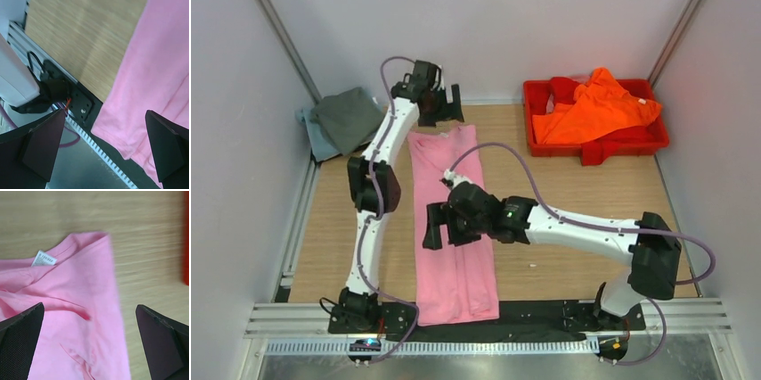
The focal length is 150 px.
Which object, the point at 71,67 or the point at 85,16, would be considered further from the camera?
the point at 71,67

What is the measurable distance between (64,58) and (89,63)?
3.24 inches

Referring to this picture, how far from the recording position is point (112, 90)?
1.069 feet

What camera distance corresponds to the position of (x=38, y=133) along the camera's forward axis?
97mm

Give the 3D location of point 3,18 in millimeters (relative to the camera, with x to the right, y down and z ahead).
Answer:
(-286, -240, 505)

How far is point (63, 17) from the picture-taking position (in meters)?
0.370

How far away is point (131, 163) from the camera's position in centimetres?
33.4

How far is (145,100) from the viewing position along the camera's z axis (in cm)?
28.3

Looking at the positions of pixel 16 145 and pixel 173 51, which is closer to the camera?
pixel 16 145

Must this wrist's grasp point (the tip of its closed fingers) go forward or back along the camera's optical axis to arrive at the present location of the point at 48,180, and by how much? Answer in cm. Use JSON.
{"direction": "back", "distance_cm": 3.4}

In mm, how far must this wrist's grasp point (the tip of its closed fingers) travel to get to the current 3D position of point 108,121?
196

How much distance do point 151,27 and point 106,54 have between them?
0.101 metres

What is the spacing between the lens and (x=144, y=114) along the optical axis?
0.954ft

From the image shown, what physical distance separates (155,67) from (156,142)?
0.579ft

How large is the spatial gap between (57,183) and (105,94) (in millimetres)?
418

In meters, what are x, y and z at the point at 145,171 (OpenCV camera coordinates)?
(0.105, 0.160, 0.309)

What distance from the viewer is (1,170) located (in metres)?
0.067

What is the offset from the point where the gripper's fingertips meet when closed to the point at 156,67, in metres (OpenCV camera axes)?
(0.097, -0.064, 0.108)

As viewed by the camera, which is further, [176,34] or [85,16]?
[85,16]

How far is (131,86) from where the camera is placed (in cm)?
29.5

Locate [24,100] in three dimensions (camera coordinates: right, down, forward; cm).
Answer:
(-11.9, 1.0, 27.2)

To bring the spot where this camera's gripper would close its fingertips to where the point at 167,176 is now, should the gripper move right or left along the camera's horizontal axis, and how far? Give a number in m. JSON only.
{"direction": "right", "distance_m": 0.036}

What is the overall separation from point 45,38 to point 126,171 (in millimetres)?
396

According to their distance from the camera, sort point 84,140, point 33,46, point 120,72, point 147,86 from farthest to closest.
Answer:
point 33,46 > point 84,140 > point 120,72 > point 147,86

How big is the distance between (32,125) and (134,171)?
0.303 meters

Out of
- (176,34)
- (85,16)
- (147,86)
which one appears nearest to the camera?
(176,34)

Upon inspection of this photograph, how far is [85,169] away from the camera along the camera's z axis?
0.444 metres
